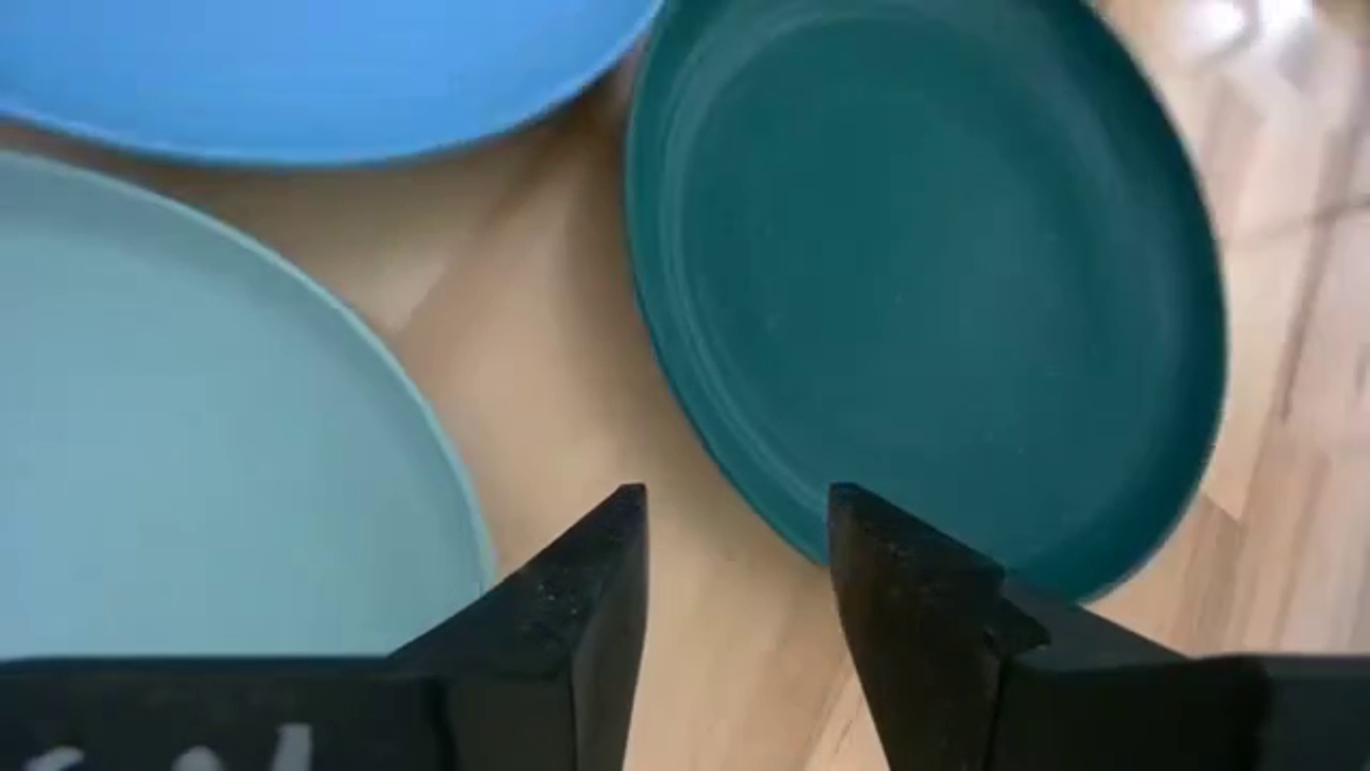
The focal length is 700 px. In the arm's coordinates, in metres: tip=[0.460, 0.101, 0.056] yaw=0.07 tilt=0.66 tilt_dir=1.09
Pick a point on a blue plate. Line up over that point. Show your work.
Blue plate: pixel (230, 82)
Where the gripper would land: (626, 512)
Offset right in the picture ≈ -0.091 m
Offset up in the picture ≈ 0.087 m
Picture right, in the arm's axes = (cos(yaw), sin(yaw)) = (cos(0.07), sin(0.07)) = (0.998, 0.070)
Picture up, in the arm's axes = (-sin(yaw), cos(yaw)) = (-0.070, 0.998)
Move = offset right * picture right + offset up * picture up = -0.091 * (0.998, 0.070) + 0.087 * (-0.070, 0.998) = (-0.097, 0.080) m
Goal = tip + move = (0.460, 0.101) + (-0.097, 0.080) = (0.363, 0.181) m
Distance to move = sqrt((-0.097)^2 + 0.080^2) = 0.126 m
Lined up before the move (within 0.02 m)? 0.126 >= 0.02, so no
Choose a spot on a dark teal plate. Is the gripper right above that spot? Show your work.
Dark teal plate: pixel (925, 255)
Where the gripper would land: (626, 512)
Offset right in the picture ≈ 0.090 m
Offset up in the picture ≈ 0.076 m
Picture right, in the arm's axes = (cos(yaw), sin(yaw)) = (cos(0.07), sin(0.07)) = (0.998, 0.070)
Picture up, in the arm's axes = (-sin(yaw), cos(yaw)) = (-0.070, 0.998)
Move = offset right * picture right + offset up * picture up = 0.090 * (0.998, 0.070) + 0.076 * (-0.070, 0.998) = (0.084, 0.082) m
Goal = tip + move = (0.460, 0.101) + (0.084, 0.082) = (0.544, 0.183) m
Distance to move = sqrt(0.084^2 + 0.082^2) = 0.117 m
Lined up (within 0.02 m)? 0.117 >= 0.02, so no
